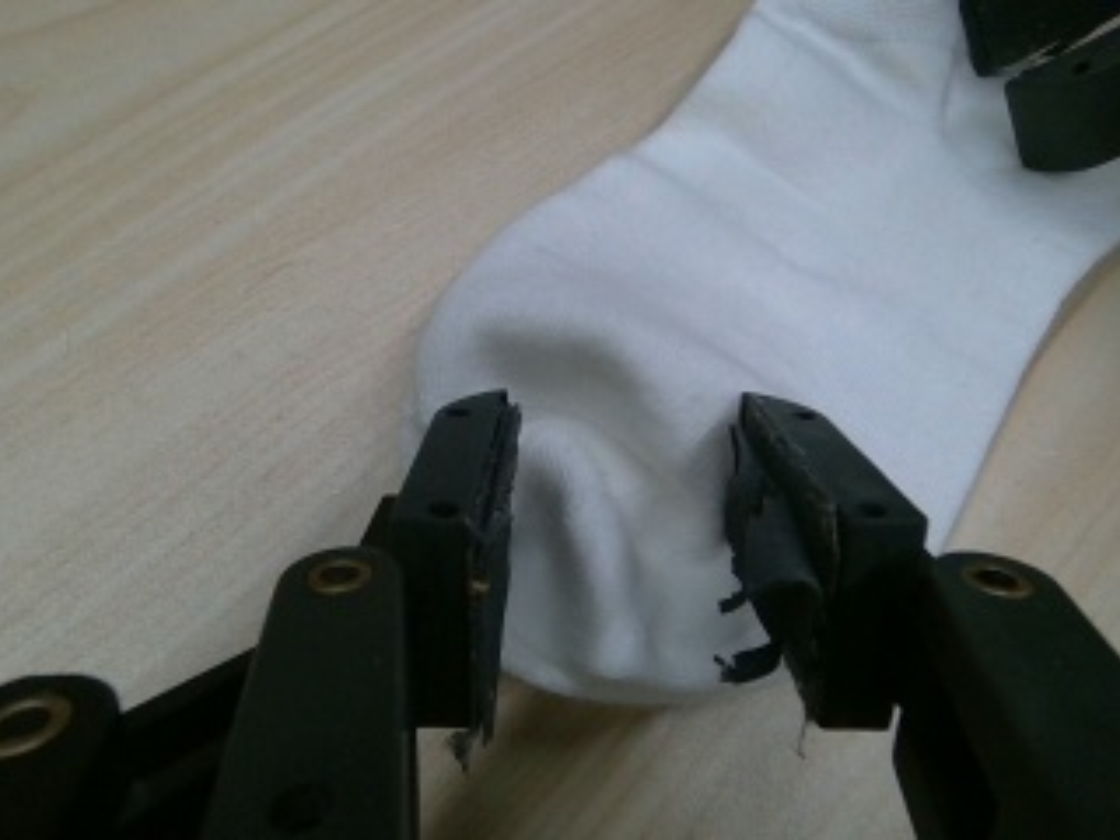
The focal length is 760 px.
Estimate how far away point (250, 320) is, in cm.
12.4
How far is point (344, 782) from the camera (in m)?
0.049
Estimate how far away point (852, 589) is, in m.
0.071
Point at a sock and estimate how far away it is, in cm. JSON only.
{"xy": [820, 253], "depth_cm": 14.2}
